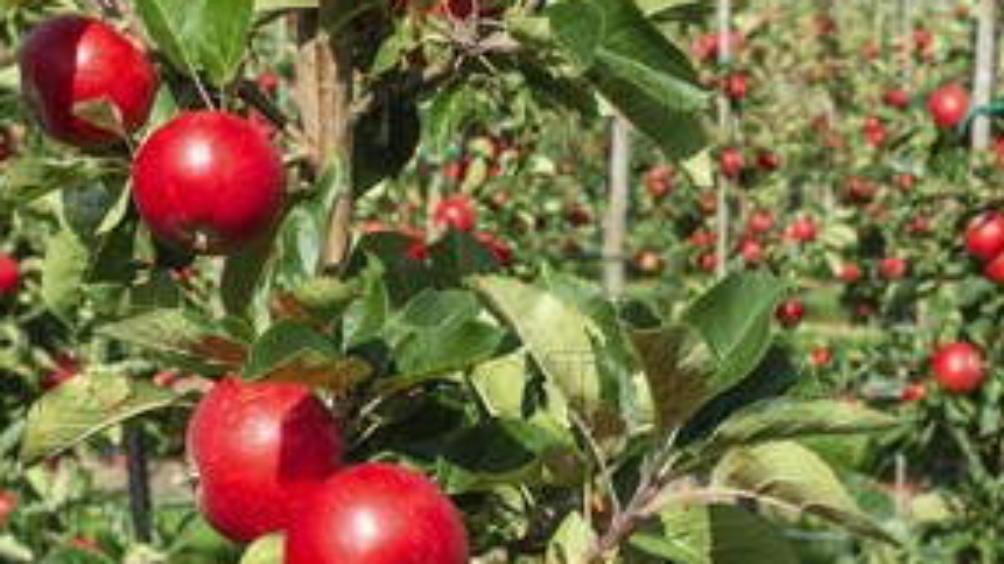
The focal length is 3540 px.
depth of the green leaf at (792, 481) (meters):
1.37
